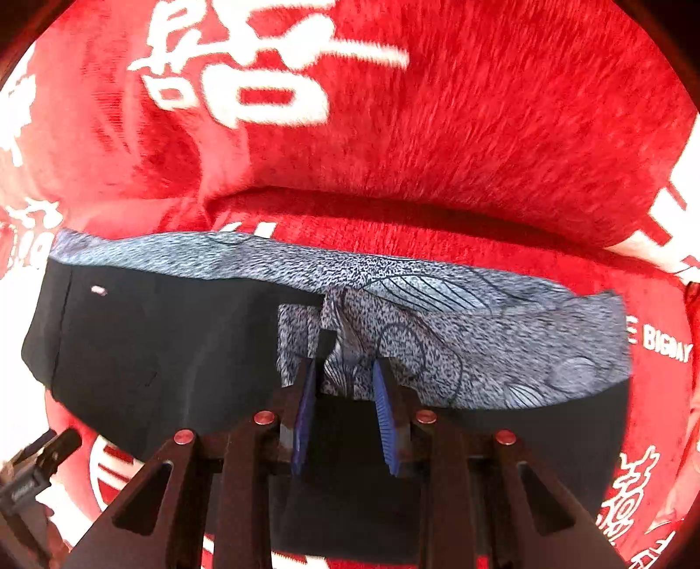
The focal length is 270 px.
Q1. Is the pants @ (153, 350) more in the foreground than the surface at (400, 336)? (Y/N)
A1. N

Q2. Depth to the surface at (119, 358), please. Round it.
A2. 6 inches

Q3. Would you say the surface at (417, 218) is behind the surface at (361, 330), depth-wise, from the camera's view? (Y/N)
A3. Y

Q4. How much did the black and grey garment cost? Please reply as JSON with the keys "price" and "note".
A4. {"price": null, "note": "The photo doesn't show what the garment cost, so I can't tell."}

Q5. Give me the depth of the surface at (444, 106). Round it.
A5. 3 inches

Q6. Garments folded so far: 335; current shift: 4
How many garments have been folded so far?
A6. 335 garments

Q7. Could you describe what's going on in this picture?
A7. A dark garment with a patterned grey band lies partly folded on bright red plush fabric decorated with white characters and lettering. A gripper reaches in from the bottom edge, with its two jaws around a bunched-up bit of the patterned band.

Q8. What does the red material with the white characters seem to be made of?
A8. Soft, plush fabric

